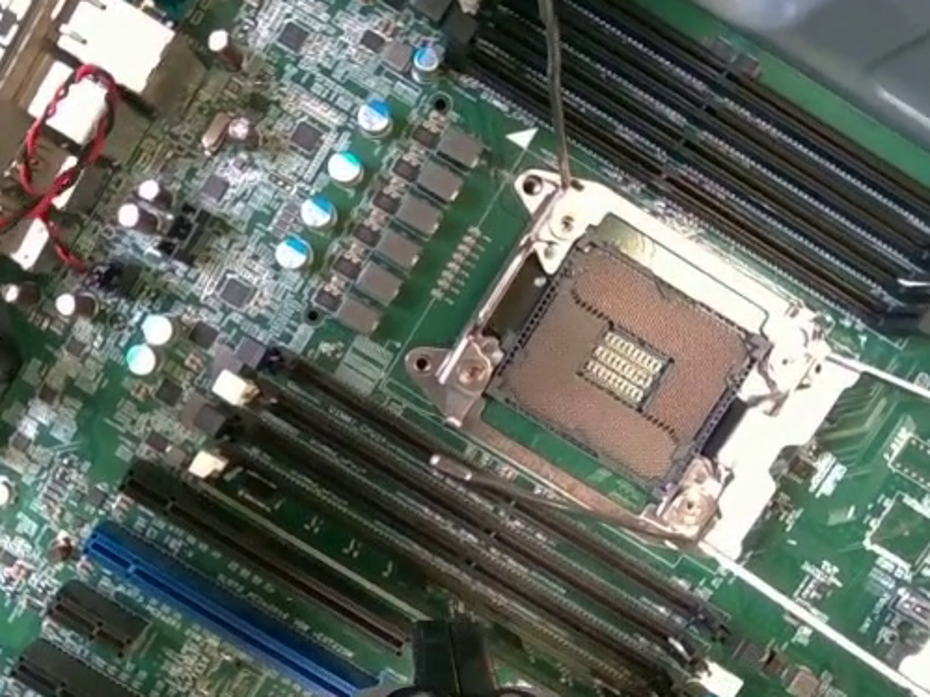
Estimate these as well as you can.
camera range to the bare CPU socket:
7.9in.
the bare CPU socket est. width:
2.3in.
